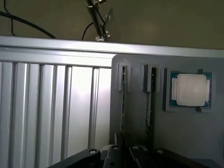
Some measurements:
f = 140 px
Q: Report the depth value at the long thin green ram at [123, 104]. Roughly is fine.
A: I'd say 19 centimeters.
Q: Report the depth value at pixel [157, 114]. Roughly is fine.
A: I'd say 19 centimeters.
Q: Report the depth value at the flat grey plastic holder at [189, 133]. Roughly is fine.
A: I'd say 19 centimeters.
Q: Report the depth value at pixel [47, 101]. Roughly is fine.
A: I'd say 20 centimeters.
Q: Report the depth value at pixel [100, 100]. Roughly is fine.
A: I'd say 20 centimeters.
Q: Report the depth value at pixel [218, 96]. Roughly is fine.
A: I'd say 19 centimeters.
